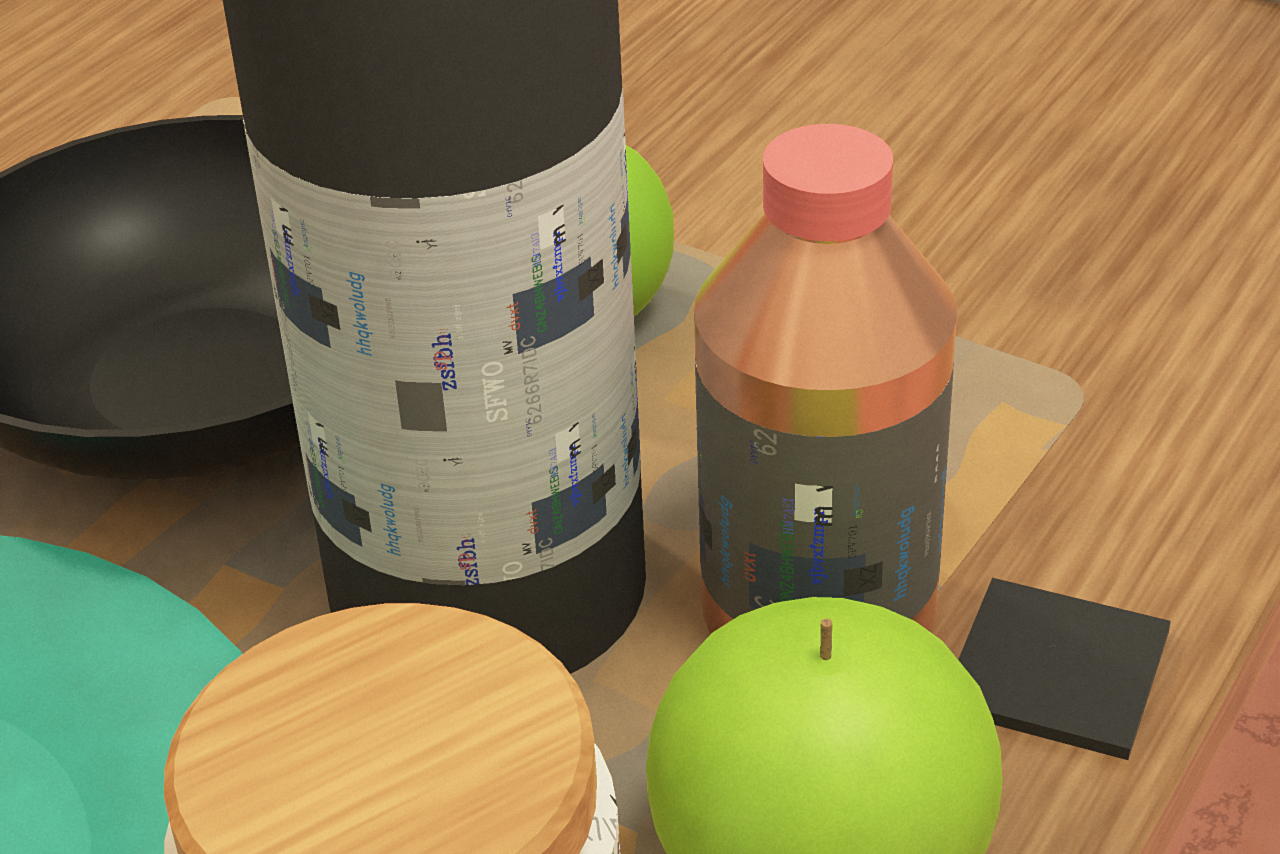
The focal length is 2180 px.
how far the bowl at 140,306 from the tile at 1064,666 32.1 centimetres
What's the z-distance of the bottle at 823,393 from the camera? 50.6 centimetres
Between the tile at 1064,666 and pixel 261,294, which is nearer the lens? The tile at 1064,666
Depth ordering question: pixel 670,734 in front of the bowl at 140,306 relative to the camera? Yes
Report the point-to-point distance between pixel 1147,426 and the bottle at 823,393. 17.6 centimetres
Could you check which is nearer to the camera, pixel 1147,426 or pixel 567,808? Pixel 567,808
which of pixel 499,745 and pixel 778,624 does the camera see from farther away Pixel 778,624
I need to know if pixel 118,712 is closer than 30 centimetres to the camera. No
